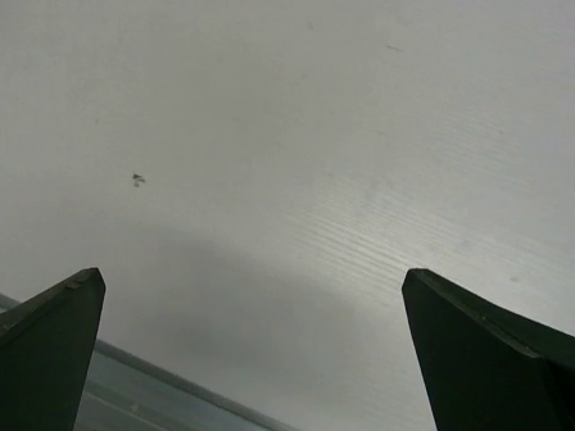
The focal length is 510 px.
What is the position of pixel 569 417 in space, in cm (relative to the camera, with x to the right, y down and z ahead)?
(4.0, 2.9, 7.4)

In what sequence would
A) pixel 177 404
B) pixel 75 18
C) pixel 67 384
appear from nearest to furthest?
pixel 67 384, pixel 177 404, pixel 75 18

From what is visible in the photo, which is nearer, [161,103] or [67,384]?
[67,384]

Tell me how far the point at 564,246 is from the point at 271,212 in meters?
0.198

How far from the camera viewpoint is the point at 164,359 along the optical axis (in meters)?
0.348

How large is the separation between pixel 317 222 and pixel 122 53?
19.4 cm

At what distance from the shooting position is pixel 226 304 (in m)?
0.349

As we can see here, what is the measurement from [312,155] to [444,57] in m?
0.119

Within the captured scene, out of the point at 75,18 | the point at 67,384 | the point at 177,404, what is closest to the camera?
the point at 67,384

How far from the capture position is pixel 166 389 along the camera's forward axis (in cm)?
34.6

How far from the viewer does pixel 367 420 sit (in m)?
0.341

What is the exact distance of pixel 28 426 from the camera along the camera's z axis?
0.099 meters

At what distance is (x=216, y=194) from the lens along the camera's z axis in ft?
1.171

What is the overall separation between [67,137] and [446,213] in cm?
27.8

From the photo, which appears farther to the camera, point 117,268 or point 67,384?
point 117,268

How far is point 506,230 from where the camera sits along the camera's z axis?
0.350 m

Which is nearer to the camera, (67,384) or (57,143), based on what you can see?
(67,384)

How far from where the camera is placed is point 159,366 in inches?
13.68

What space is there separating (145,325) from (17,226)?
0.121 meters

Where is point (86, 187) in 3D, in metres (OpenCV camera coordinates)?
(-0.147, -0.020, 0.360)

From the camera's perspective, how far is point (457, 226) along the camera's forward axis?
1.151 ft

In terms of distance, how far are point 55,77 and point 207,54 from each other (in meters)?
0.118

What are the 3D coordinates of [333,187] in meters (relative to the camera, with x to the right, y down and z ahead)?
(0.031, -0.019, 0.355)
